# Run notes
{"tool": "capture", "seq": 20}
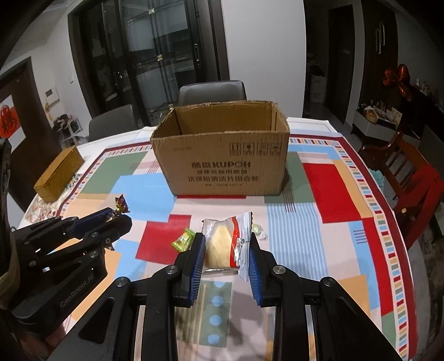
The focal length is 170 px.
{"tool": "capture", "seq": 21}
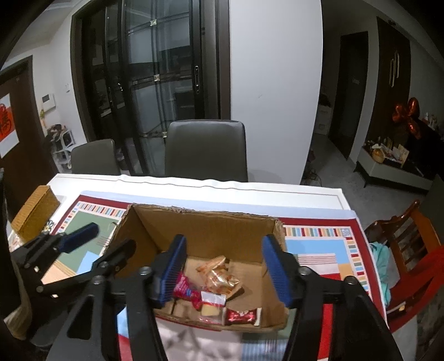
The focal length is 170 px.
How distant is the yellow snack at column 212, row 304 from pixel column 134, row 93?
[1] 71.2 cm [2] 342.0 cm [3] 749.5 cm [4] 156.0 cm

[4] 156.0 cm

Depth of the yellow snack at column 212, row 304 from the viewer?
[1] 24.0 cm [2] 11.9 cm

[1] 24.0 cm

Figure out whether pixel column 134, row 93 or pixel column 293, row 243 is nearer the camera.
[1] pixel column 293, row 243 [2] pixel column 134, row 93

[1] pixel column 293, row 243

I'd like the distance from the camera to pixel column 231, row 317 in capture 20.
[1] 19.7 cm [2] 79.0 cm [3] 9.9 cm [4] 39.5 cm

[1] 19.7 cm

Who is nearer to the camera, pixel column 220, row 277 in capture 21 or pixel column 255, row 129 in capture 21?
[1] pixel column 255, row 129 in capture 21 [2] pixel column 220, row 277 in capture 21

[2] pixel column 220, row 277 in capture 21

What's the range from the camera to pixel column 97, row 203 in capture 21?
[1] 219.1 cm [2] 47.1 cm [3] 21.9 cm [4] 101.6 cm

[2] 47.1 cm

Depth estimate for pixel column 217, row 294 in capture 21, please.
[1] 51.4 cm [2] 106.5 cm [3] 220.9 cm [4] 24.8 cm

[4] 24.8 cm

